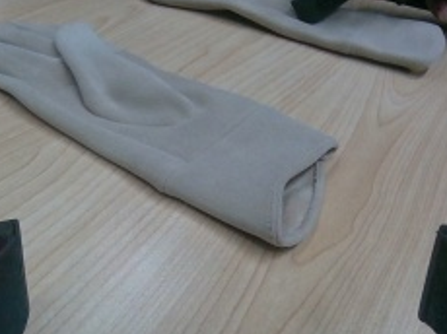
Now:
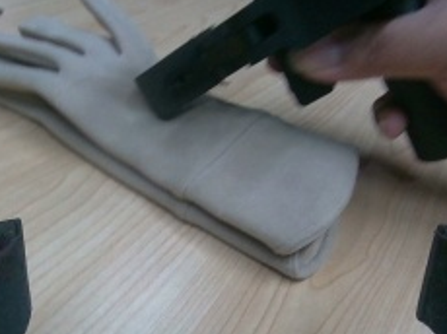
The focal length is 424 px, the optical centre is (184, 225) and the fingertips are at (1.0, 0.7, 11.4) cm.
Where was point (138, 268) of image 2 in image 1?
[114, 246]
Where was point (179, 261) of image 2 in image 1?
[158, 236]
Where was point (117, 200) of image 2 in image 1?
[94, 175]
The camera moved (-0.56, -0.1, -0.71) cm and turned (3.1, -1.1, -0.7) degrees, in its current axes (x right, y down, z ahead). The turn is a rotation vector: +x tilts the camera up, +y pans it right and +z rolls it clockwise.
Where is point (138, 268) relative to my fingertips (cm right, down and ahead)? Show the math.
In image 1: (114, 246)
Lens distortion: small
Without the rotation = (114, 246) rotated by (-3.1, 1.1, 0.7) degrees = (122, 268)
Parallax in x = 122 - 138 = -16 px
Pixels from centre = 122 - 184 = -62 px
Depth = (focal length * move right - pixels from centre * move ahead) / parallax = (424 * (-0.56) - (-62) * (-0.71)) / (-16) = (-237.44 - 44.02) / (-16) = -281.46 / (-16) = 17.6 cm
Right of the camera = (x - centre x) * depth / focal length = (138 - 184) * 17.6 / 424 = -1.9 cm
Down from the camera = (y - centre y) * depth / focal length = (268 - 225) * 17.6 / 424 = 1.8 cm
From the fingertips = (right, down, depth) - fingertips = (-1.9, 1.8, 17.6) - (1.0, 0.7, 11.4) = (-2.9, 1.1, 6.2) cm
Would closing now pinch that exact spot? no
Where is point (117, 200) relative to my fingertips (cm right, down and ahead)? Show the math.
In image 1: (94, 175)
Lens distortion: small
Without the rotation = (94, 175) rotated by (-3.1, 1.1, 0.7) degrees = (103, 197)
Parallax in x = 103 - 117 = -14 px
Pixels from centre = 103 - 184 = -81 px
Depth = (focal length * move right - pixels from centre * move ahead) / parallax = (424 * (-0.56) - (-81) * (-0.71)) / (-14) = (-237.44 - 57.51) / (-14) = -294.95 / (-14) = 21.1 cm
Right of the camera = (x - centre x) * depth / focal length = (117 - 184) * 21.1 / 424 = -3.3 cm
Down from the camera = (y - centre y) * depth / focal length = (200 - 225) * 21.1 / 424 = -1.2 cm
From the fingertips = (right, down, depth) - fingertips = (-3.3, -1.2, 21.1) - (1.0, 0.7, 11.4) = (-4.3, -1.9, 9.7) cm
Would closing now pinch that exact spot? no
